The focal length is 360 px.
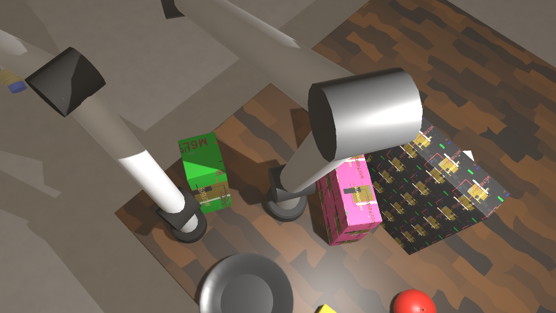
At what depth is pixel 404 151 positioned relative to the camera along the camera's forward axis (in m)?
0.562

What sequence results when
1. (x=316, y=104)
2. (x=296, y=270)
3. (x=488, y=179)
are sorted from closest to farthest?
(x=316, y=104) < (x=488, y=179) < (x=296, y=270)

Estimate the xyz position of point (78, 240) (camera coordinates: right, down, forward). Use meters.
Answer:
(-0.739, 0.309, 1.344)

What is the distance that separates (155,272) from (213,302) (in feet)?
2.345

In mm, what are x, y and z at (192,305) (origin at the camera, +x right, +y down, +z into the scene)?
(-299, 521, 1272)

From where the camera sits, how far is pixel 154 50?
1.739 m

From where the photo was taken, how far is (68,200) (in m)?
1.405

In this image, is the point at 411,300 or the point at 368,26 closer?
the point at 411,300

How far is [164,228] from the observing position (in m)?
0.752

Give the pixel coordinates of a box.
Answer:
(205, 171)

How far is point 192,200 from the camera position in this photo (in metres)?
0.629

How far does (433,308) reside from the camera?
656 mm

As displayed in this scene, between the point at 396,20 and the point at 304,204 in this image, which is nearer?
the point at 304,204

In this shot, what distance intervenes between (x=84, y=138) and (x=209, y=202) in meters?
1.063

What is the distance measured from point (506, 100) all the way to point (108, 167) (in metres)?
1.397

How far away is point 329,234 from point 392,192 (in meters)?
0.161

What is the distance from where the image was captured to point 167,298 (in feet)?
4.188

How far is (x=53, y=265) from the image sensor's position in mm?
1301
